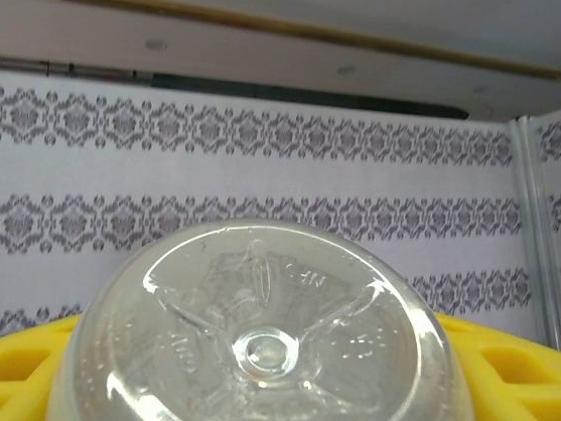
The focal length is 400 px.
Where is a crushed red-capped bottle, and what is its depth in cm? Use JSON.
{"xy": [258, 320], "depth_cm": 7.6}
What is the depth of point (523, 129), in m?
0.777
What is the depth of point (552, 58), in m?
2.984
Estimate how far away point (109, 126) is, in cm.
52.9
